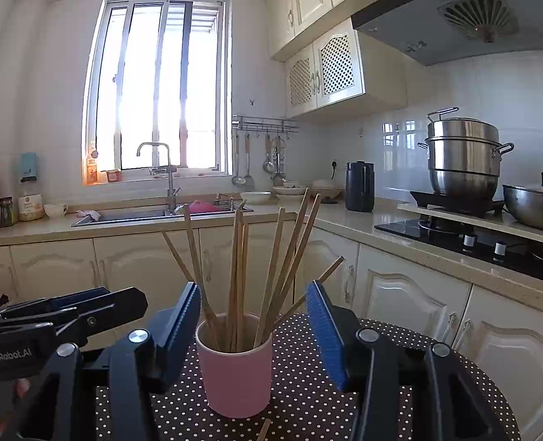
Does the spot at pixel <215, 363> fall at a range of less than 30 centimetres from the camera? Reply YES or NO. YES
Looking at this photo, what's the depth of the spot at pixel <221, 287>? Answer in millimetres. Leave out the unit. 1040
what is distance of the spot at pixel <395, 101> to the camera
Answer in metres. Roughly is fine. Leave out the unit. 1.05
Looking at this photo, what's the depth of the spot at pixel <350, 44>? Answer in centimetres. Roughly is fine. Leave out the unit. 97
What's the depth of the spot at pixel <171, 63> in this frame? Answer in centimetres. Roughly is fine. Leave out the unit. 136
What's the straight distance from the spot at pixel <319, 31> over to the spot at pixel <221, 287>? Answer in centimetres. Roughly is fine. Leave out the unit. 140
